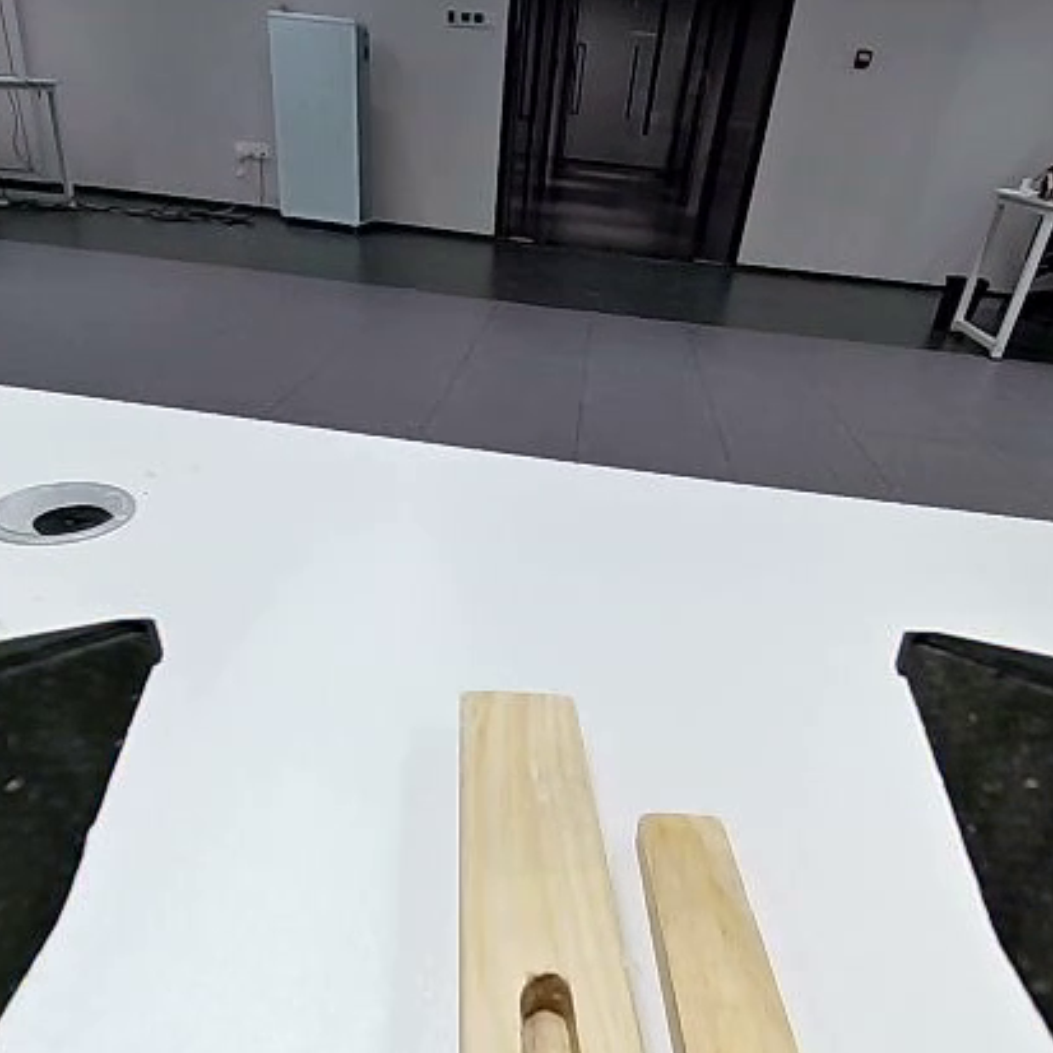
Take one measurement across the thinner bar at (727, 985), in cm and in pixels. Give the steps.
Physical size ~ 2.5 cm
Opposite edges: (663, 998), (773, 977)
Size in the image = sqrt((773 - 663)**2 + (998 - 977)**2) = 112 px
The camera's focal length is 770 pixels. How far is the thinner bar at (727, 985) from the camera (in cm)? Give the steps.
Distance = focal length * physical size / size in the image = 770 * 2.5 / 112 = 17.2 cm
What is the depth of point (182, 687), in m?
0.252
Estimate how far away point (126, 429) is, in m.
0.421
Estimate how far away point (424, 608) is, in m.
0.308
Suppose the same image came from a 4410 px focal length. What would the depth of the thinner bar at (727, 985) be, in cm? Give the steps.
Distance = focal length * physical size / size in the image = 4410 * 2.5 / 112 = 98.4 cm
